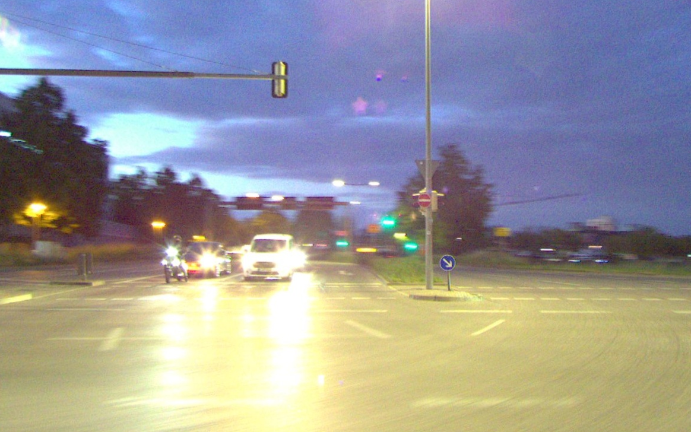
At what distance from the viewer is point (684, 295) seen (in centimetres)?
1644

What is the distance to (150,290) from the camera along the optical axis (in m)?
17.8

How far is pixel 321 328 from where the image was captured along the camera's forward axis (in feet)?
33.8

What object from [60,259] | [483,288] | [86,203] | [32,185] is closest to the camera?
[483,288]

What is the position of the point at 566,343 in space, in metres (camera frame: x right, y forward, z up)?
(3.34, 8.73, -1.86)

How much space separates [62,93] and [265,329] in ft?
136

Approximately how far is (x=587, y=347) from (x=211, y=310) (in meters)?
7.74

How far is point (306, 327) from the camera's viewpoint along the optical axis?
10322 millimetres

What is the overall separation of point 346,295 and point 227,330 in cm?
629

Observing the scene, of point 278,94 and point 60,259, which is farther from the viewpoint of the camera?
point 60,259

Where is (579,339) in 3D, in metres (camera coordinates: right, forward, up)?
(3.68, 9.07, -1.86)

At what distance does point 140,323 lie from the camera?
10.8 meters

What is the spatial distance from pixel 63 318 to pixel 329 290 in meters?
8.24

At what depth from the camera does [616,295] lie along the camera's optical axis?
16291 millimetres

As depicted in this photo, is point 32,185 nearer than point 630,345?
No

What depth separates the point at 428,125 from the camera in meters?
18.3

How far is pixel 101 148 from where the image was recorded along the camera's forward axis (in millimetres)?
44537

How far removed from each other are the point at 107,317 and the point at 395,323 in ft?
18.6

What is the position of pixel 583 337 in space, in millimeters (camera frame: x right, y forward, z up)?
(3793, 9197, -1870)

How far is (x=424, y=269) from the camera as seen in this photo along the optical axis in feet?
73.2

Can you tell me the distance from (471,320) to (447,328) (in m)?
1.08

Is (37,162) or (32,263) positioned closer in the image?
(32,263)

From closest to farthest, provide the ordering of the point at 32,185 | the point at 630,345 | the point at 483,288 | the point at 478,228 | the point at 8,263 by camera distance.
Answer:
1. the point at 630,345
2. the point at 483,288
3. the point at 8,263
4. the point at 32,185
5. the point at 478,228
